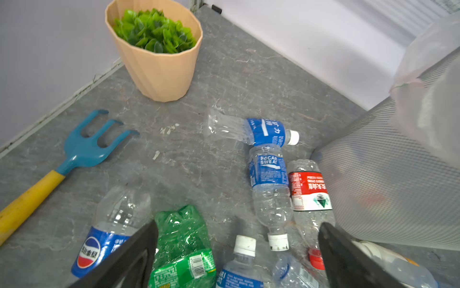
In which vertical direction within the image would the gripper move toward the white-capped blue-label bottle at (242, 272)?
Down
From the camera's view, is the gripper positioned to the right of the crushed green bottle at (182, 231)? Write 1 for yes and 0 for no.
1
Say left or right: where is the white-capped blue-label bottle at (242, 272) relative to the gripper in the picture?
Right
